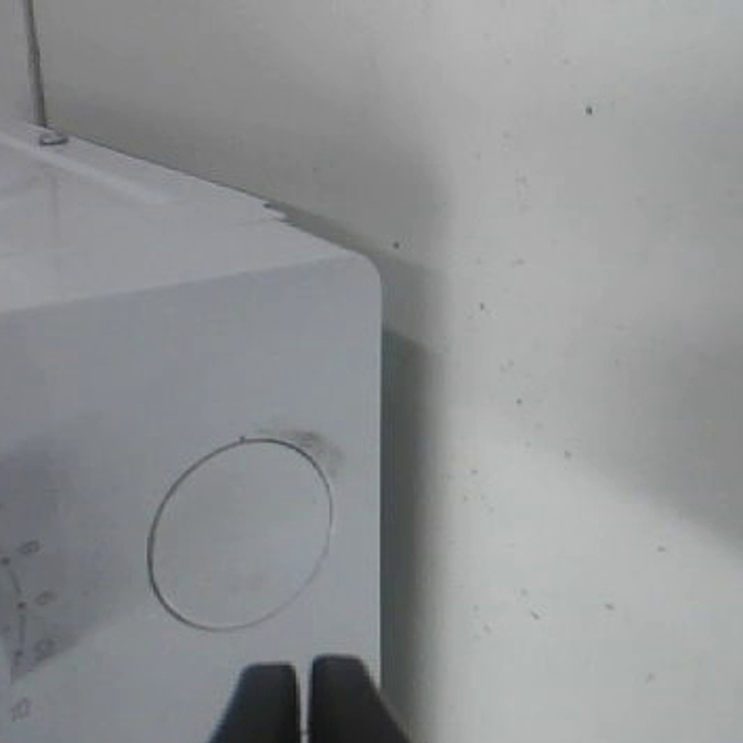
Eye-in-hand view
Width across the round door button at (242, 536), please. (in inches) 1.3
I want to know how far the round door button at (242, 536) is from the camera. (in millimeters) 175
